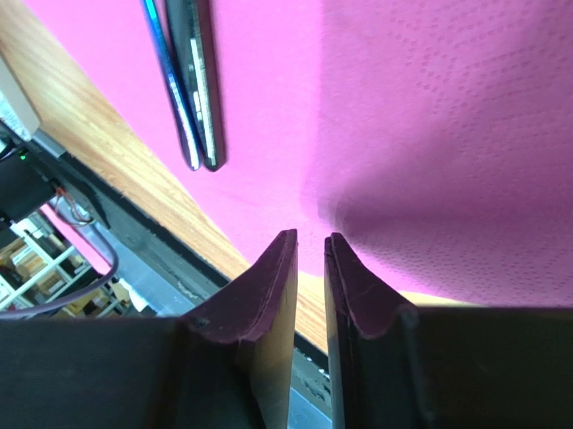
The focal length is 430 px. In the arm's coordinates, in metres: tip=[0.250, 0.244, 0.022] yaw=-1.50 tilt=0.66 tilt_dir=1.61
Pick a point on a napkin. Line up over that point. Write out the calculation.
Napkin: at (469, 103)
Going straight down, the gripper lands at: (325, 220)
Gap right in the image: about 0.036 m
Gap up in the image: about 0.072 m
Image right, in the arm's axes = (cos(yaw), sin(yaw)) = (cos(-1.50), sin(-1.50)) = (0.071, -0.997)
Image up, in the arm's axes = (-sin(yaw), cos(yaw)) = (0.997, 0.071)
Move = gap right * image right + gap up * image up = 0.036 * (0.071, -0.997) + 0.072 * (0.997, 0.071) = (0.074, -0.031) m
Goal = tip + move = (0.250, 0.244) + (0.074, -0.031) = (0.324, 0.213) m
Distance to move = sqrt(0.074^2 + (-0.031)^2) = 0.080 m
Lined up already (within 0.02 m)? 0.080 >= 0.02, so no
